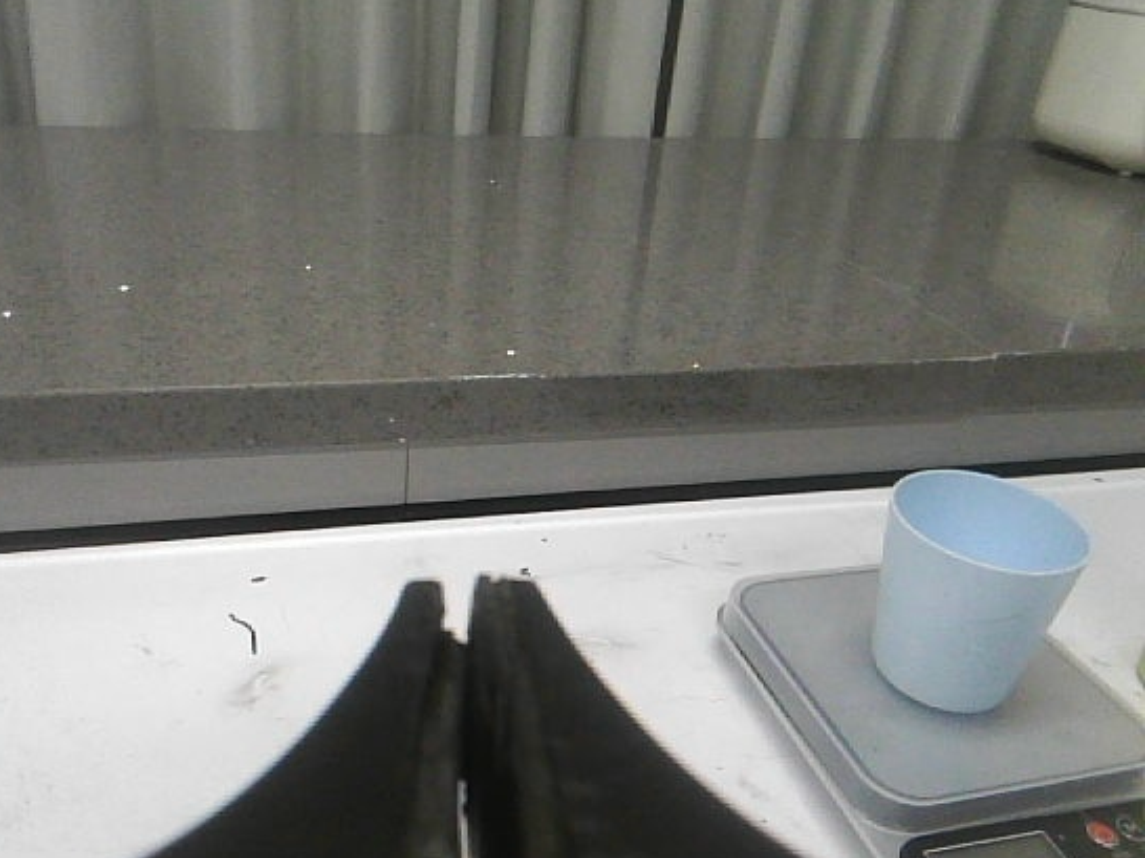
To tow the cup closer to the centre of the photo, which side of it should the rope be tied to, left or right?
left
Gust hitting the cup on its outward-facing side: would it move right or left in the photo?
left
